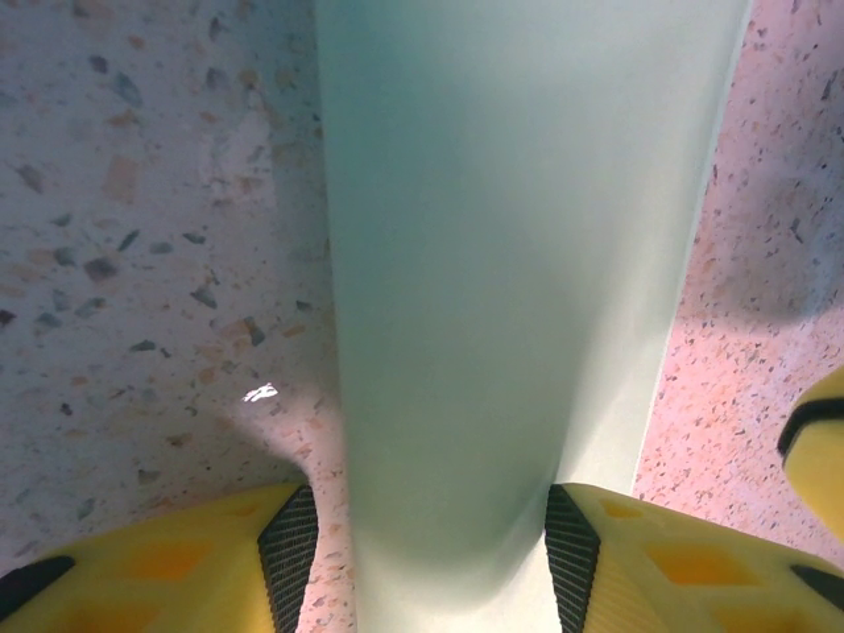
Tell me how far the end effector's fingertips are from the dark strip at pixel (x=819, y=409). (in centimeters) Return JSON.
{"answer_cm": 7.8}

